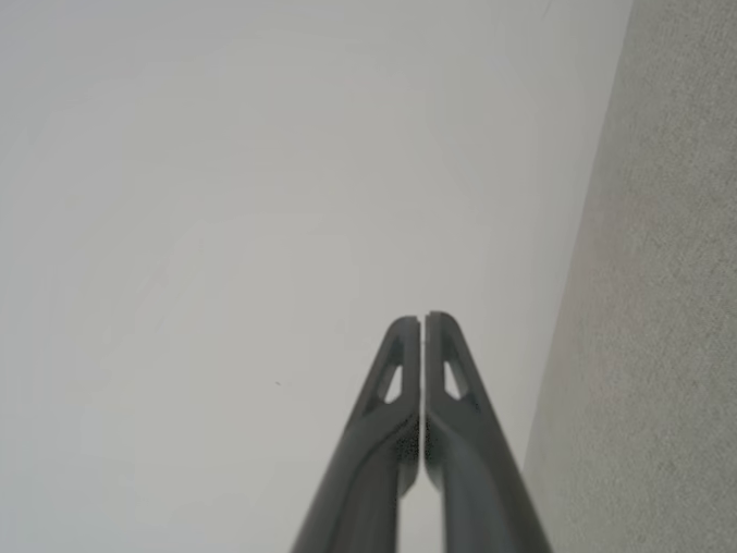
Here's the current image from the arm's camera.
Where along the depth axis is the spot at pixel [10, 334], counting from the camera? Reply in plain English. Close to 59.7 centimetres.
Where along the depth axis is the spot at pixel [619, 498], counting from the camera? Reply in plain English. Close to 30.8 centimetres.
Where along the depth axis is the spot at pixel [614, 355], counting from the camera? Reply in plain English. Close to 31.7 centimetres.
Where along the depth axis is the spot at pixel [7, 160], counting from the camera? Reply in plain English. Close to 51.4 centimetres.
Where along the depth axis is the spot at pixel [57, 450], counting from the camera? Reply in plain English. Close to 66.2 centimetres.
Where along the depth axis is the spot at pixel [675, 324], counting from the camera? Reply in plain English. Close to 24.4 centimetres.
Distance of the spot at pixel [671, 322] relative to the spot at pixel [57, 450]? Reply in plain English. About 67.6 centimetres.
